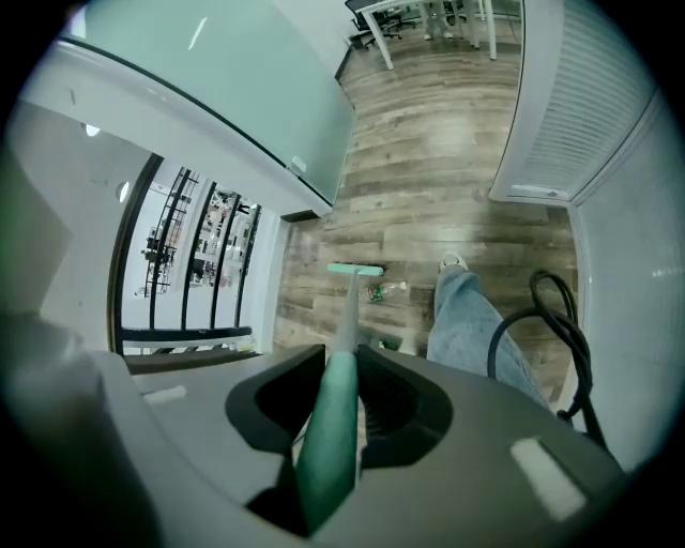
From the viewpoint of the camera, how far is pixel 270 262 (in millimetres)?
1108

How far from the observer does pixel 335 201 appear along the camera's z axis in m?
1.05

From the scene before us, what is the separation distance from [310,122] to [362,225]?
2.244 ft

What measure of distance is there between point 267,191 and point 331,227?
1.456 ft

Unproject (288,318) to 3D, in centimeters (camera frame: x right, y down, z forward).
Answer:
(-37.4, 34.4, 105.8)

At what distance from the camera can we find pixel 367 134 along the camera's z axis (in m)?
1.04

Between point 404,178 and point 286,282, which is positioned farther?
point 286,282

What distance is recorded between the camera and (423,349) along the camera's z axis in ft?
2.10

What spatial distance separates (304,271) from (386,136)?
1.12 m

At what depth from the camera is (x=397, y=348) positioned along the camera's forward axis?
2.285ft

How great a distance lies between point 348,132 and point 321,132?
1.211ft

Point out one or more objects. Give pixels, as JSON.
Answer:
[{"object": "black hose", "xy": [558, 321]}, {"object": "green broom handle", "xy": [331, 434]}]

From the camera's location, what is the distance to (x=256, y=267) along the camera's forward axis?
1.19 metres

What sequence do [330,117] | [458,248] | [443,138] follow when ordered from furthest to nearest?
1. [330,117]
2. [443,138]
3. [458,248]

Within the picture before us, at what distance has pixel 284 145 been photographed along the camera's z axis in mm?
641

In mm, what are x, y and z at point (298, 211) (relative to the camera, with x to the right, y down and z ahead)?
(-308, -392, 1061)

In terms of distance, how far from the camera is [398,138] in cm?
90.5

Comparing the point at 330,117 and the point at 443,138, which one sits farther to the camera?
the point at 330,117
